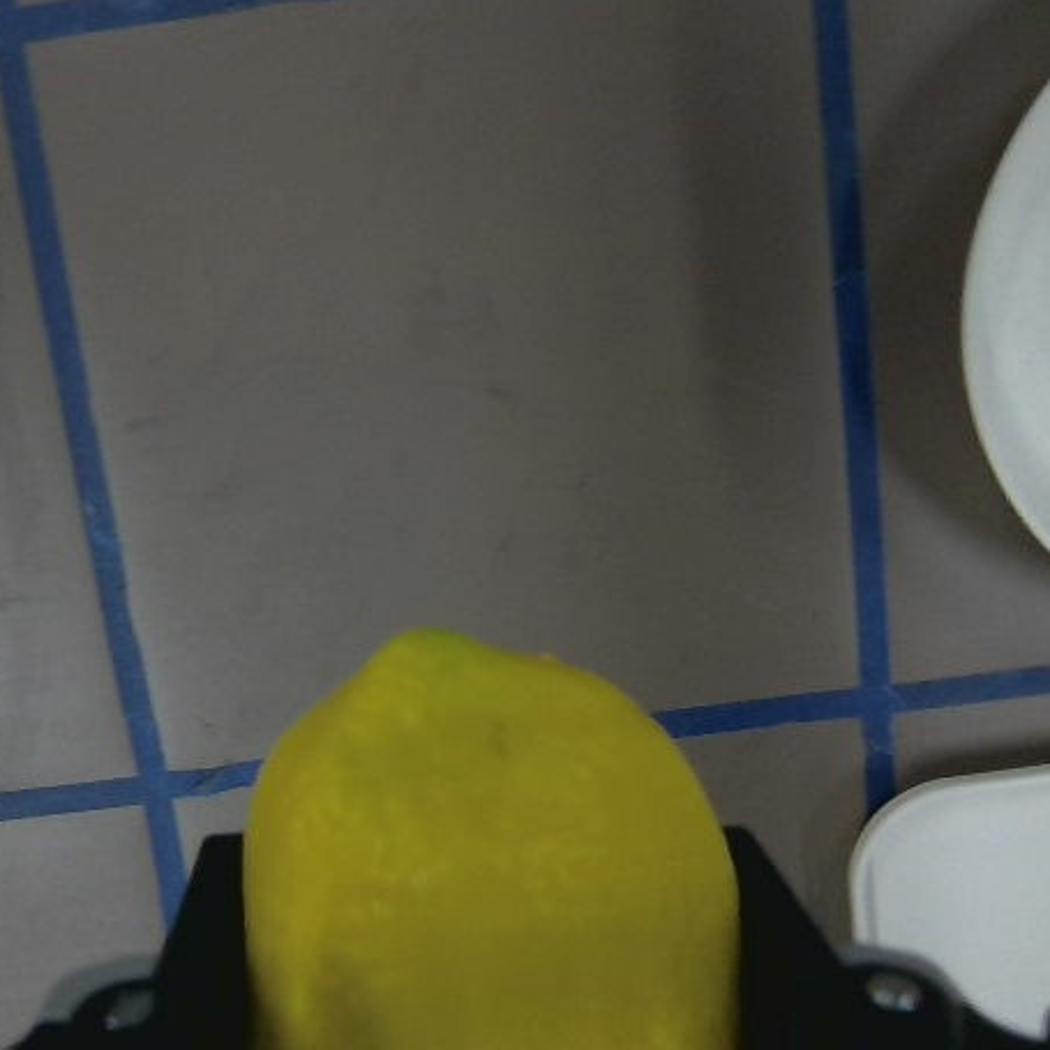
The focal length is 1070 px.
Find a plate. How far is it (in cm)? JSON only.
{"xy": [1048, 255], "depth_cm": 31.4}
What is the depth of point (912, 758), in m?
0.352
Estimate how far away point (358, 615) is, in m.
0.343
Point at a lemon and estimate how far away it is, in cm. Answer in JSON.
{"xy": [490, 866], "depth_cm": 11.9}
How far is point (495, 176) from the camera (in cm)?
31.6
